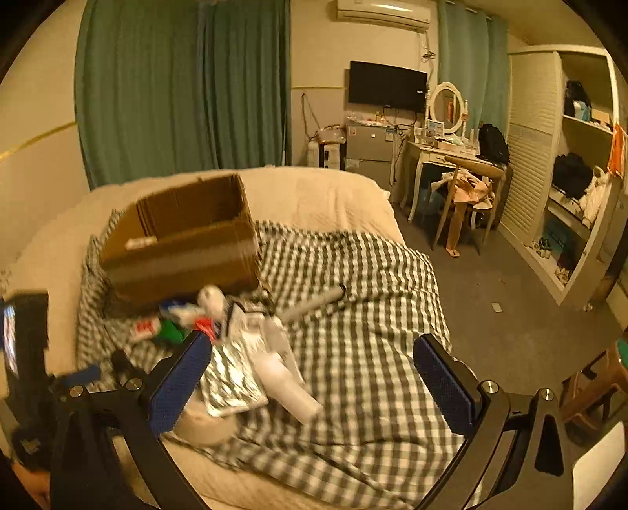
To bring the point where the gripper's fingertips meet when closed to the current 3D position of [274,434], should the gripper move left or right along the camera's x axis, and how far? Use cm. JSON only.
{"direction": "left", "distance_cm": 4.7}

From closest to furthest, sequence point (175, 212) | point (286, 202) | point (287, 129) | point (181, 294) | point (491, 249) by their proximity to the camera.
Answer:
point (181, 294), point (175, 212), point (286, 202), point (491, 249), point (287, 129)

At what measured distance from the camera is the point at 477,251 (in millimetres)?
1696

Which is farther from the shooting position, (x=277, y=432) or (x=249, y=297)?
(x=249, y=297)

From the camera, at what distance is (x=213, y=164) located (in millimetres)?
2357

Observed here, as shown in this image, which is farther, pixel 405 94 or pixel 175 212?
pixel 405 94

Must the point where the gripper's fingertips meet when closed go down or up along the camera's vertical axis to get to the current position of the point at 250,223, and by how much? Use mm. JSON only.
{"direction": "up", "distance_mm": 98}

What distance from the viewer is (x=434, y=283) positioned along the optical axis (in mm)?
461

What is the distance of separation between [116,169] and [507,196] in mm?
3296

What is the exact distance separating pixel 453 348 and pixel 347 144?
5.476 feet

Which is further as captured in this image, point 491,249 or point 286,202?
point 491,249

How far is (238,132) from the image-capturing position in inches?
86.43

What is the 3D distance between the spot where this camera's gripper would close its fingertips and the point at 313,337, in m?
0.23

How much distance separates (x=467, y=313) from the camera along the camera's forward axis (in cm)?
119.8

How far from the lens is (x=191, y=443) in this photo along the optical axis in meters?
0.19

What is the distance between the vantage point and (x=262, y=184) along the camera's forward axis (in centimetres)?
70.4

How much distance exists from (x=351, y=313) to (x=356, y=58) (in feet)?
7.67

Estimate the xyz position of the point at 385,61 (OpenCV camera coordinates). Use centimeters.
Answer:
(66.1, -185.3, 157.7)

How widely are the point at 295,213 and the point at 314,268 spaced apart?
192mm

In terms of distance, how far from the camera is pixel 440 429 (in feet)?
0.62

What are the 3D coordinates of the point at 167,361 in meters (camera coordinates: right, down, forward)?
(-0.056, 0.038, 0.075)

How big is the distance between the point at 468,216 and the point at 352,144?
50.87 inches

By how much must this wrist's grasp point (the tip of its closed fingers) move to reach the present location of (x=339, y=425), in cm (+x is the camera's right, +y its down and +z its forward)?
(2.7, 14.4, 9.6)

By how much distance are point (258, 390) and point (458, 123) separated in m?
2.57

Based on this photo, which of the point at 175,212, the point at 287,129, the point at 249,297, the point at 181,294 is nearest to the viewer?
the point at 181,294

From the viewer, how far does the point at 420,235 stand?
73.94 inches

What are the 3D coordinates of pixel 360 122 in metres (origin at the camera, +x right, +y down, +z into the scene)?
(0.394, -1.196, 1.785)
